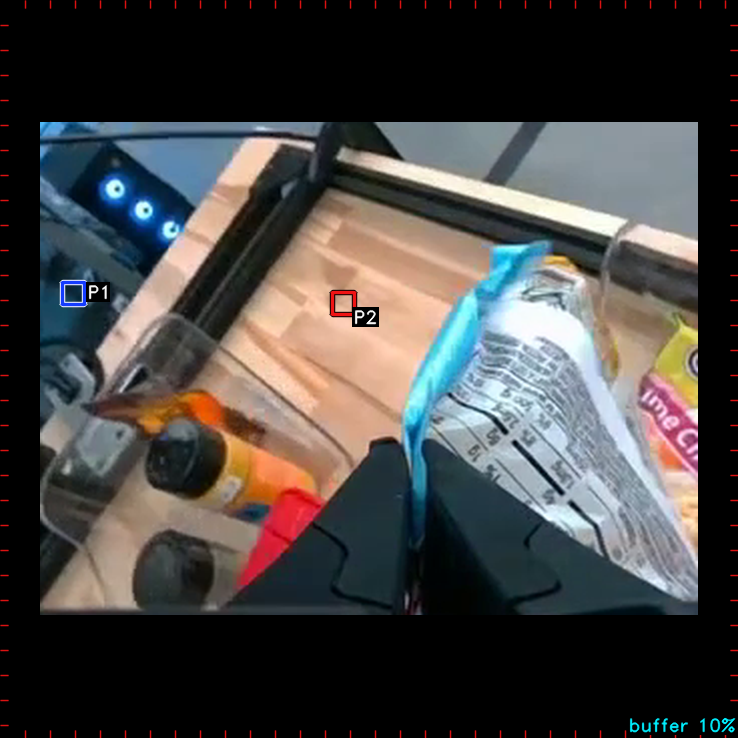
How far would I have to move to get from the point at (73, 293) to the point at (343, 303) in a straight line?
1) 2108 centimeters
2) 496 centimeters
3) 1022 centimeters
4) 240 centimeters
4) 240 centimeters
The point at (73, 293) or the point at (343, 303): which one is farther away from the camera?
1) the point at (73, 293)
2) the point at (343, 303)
1) the point at (73, 293)
